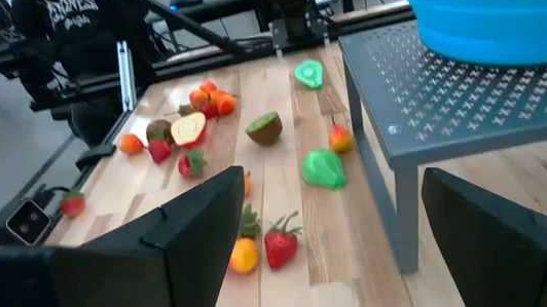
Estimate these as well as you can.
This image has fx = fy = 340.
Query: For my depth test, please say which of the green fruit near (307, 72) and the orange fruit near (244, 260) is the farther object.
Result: green fruit
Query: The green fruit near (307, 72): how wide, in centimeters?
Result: 5.0
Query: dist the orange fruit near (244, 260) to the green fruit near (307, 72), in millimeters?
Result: 365
